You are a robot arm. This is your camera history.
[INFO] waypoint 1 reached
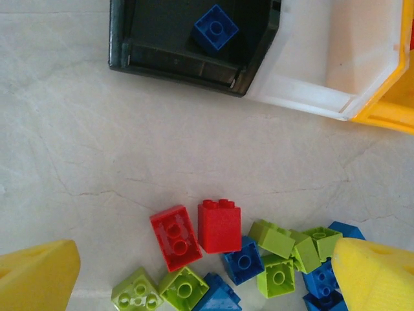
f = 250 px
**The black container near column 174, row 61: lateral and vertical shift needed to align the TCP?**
You'd go 2.4 centimeters left and 5.1 centimeters up.

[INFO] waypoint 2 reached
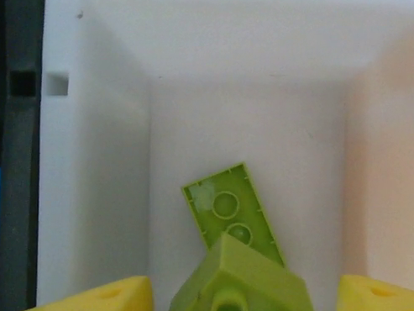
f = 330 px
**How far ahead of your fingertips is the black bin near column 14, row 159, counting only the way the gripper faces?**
1.4 centimeters along the approach axis.

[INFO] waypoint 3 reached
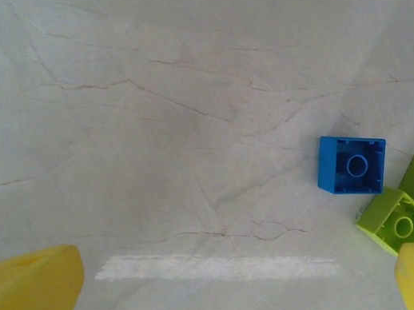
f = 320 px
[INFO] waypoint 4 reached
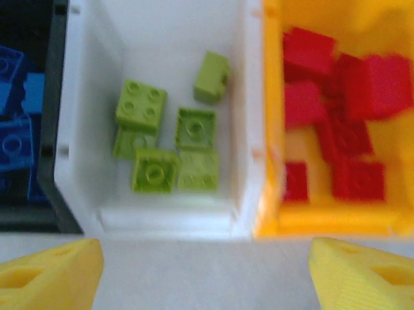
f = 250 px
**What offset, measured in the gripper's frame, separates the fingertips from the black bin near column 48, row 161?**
Should be 8.9 centimeters left, 0.6 centimeters up and 6.0 centimeters forward.

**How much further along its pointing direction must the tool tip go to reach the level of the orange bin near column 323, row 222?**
That'd be 7.3 centimeters.

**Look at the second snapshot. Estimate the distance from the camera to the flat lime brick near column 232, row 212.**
Approximately 15.5 centimeters.

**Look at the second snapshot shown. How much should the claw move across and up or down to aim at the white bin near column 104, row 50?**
4.5 centimeters left and 6.0 centimeters up in the gripper's own frame.

